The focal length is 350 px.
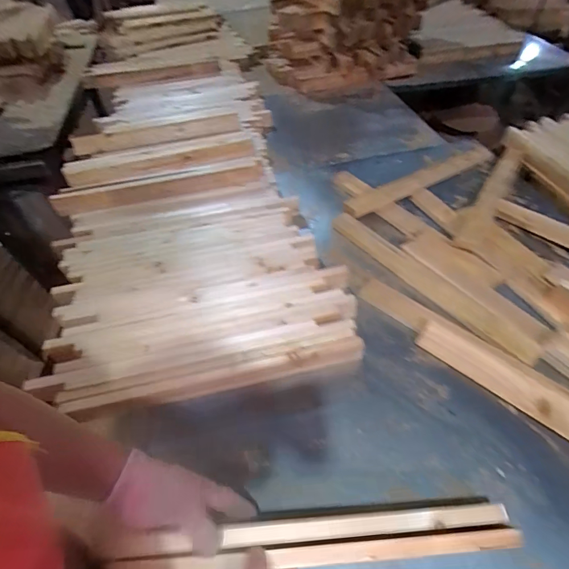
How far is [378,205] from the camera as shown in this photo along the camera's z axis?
883mm

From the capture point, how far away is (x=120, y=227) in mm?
851

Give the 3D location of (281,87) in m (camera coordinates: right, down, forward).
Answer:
(-0.014, -0.866, 1.542)

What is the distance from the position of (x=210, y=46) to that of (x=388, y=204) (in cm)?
151.7

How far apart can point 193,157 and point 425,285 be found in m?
0.72

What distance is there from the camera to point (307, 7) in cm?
130.2

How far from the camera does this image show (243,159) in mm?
976

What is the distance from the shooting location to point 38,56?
4.897ft

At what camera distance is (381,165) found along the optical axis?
3.508ft

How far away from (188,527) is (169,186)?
29.63 inches

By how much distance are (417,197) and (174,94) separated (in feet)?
3.53

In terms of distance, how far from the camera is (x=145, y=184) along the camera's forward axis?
89.4 cm

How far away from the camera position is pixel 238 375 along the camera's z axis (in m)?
0.58

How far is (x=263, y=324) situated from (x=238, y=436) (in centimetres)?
19.0

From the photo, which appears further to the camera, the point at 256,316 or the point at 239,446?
the point at 256,316

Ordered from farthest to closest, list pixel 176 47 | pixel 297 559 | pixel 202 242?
pixel 176 47
pixel 202 242
pixel 297 559

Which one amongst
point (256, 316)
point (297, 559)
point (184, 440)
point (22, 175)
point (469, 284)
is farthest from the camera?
point (22, 175)

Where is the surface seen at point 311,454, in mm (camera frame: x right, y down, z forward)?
(41, 260, 537)

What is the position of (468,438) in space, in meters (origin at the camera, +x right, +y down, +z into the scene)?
(0.284, 0.239, 0.543)

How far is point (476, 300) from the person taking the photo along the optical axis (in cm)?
70.2

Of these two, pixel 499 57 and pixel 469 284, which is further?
pixel 499 57

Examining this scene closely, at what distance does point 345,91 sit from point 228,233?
969mm
